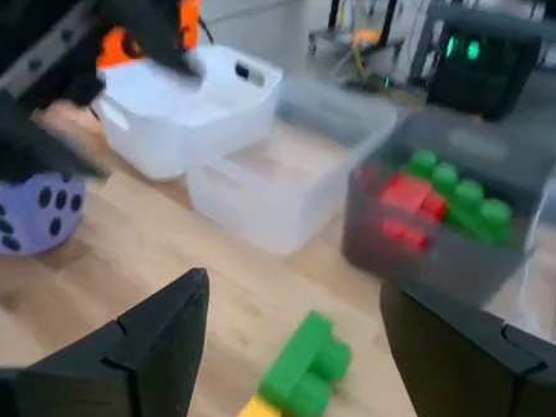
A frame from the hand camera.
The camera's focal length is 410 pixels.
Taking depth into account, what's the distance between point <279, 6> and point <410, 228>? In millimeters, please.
approx. 4534 mm

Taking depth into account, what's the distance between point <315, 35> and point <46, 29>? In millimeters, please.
approx. 3568 mm

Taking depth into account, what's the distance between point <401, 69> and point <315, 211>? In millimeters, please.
approx. 3232 mm

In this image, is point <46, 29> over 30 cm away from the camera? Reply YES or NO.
NO

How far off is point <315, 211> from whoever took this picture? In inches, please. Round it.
approx. 14 in

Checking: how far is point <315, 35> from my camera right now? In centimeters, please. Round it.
approx. 345 cm

